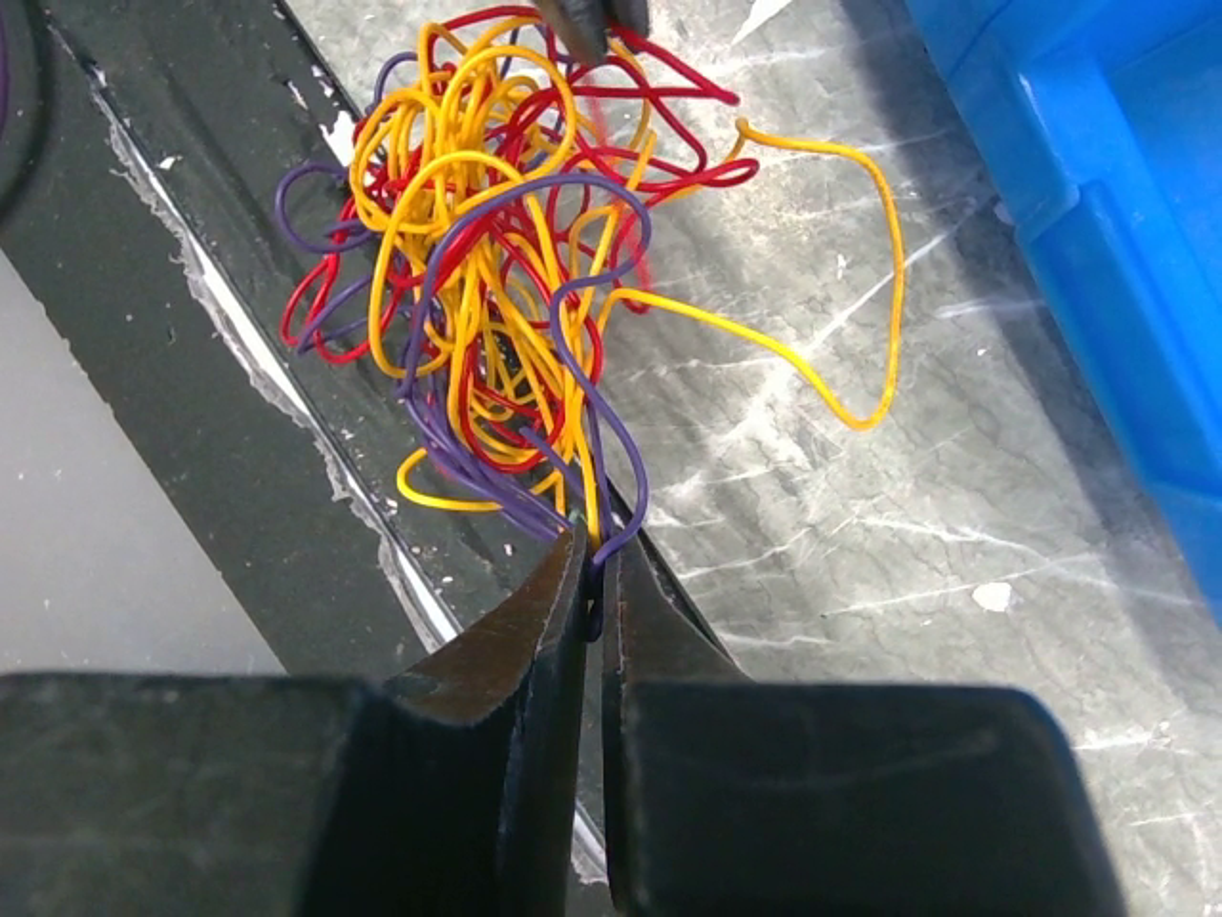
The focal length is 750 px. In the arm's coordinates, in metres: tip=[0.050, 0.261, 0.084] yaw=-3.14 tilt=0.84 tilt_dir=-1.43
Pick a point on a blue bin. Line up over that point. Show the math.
Blue bin: pixel (1089, 100)
Where the gripper would land: (650, 505)
Offset right in the picture: about 0.096 m
Offset up in the picture: about 0.090 m
Picture right, in the arm's axes = (cos(yaw), sin(yaw)) = (cos(-3.14), sin(-3.14)) = (-1.000, -0.002)
Picture up, in the arm's axes = (-sin(yaw), cos(yaw)) = (0.002, -1.000)
Move = offset right * picture right + offset up * picture up = 0.096 * (-1.000, -0.002) + 0.090 * (0.002, -1.000) = (-0.096, -0.090) m
Target = tip + move = (0.050, 0.261) + (-0.096, -0.090) = (-0.046, 0.171) m
Length of the move = sqrt((-0.096)^2 + (-0.090)^2) = 0.132 m
Lined up before the move (within 0.02 m)? 0.132 >= 0.02, so no
